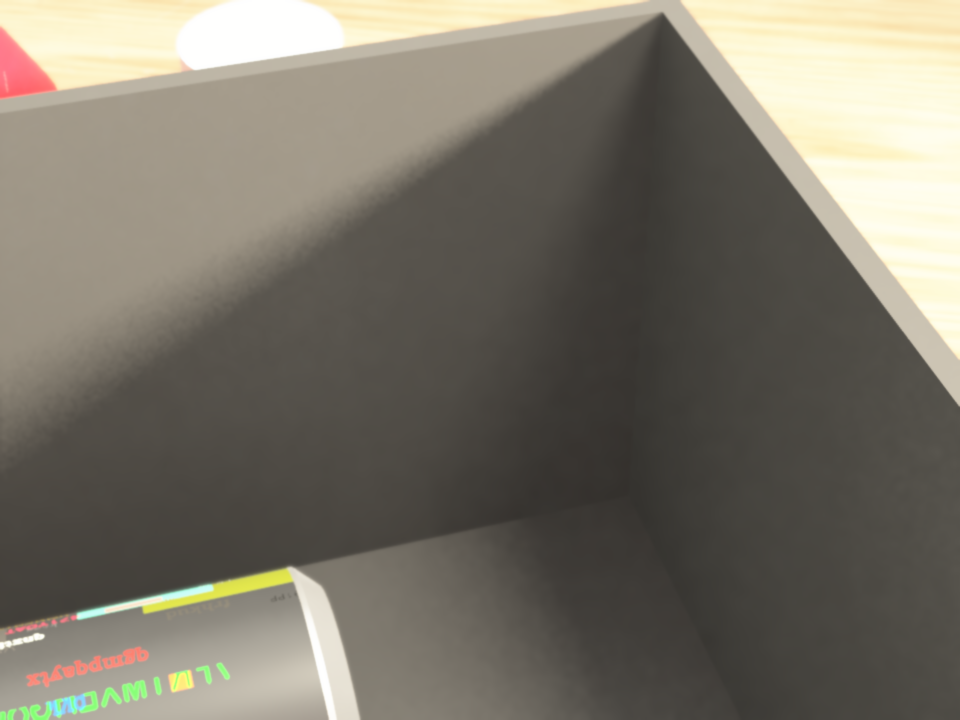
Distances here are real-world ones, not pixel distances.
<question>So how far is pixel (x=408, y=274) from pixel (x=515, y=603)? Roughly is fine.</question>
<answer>8 cm</answer>
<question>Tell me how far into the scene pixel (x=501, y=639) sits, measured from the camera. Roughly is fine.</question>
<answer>34 cm</answer>
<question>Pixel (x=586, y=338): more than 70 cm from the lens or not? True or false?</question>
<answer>False</answer>
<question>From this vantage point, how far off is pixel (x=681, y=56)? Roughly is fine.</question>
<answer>29 cm</answer>
